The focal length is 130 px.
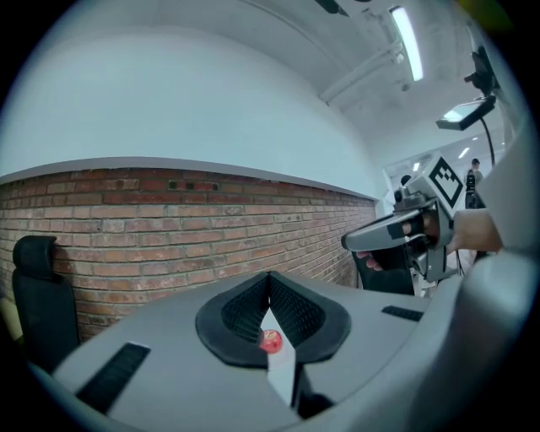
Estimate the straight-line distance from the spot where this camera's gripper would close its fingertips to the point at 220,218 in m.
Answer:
0.529

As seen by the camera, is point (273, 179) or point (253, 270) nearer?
point (253, 270)

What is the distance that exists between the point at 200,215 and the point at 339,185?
3.651ft

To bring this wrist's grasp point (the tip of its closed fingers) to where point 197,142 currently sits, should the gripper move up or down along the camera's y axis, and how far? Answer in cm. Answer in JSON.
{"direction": "up", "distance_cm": 33.7}

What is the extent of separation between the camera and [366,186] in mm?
1696

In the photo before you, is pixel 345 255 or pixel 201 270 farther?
pixel 345 255

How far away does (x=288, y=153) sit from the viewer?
71.6 centimetres

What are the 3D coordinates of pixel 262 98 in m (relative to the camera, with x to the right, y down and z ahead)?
(-0.037, -0.778, 0.681)

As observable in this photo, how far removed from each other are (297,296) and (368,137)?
3917mm

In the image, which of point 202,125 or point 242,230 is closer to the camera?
point 202,125

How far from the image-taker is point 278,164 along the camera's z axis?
0.653 metres

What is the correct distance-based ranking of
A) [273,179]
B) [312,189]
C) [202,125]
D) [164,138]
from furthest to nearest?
[312,189], [273,179], [202,125], [164,138]

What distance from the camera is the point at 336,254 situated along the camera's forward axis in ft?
3.594

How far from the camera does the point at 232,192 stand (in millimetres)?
634

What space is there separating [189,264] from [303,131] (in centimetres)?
112.4

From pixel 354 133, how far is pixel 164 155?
9.958 ft

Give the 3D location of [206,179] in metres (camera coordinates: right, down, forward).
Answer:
(-0.299, -0.167, 0.568)

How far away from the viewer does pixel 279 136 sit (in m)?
0.696

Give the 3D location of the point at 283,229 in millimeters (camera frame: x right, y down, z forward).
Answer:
(91, 95, 780)

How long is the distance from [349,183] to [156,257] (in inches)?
64.62

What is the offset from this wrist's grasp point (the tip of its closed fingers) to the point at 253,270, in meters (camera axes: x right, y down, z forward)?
(-0.086, 0.243, 0.520)

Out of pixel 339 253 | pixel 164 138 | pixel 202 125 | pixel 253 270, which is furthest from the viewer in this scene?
pixel 339 253

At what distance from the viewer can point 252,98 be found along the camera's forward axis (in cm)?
62.8

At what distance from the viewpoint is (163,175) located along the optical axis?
1.501 feet

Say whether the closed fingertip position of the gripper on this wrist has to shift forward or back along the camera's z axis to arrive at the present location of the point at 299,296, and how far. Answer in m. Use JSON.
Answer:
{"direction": "back", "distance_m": 0.040}

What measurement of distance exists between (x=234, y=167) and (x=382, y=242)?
55.2 cm

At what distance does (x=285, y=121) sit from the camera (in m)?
0.763
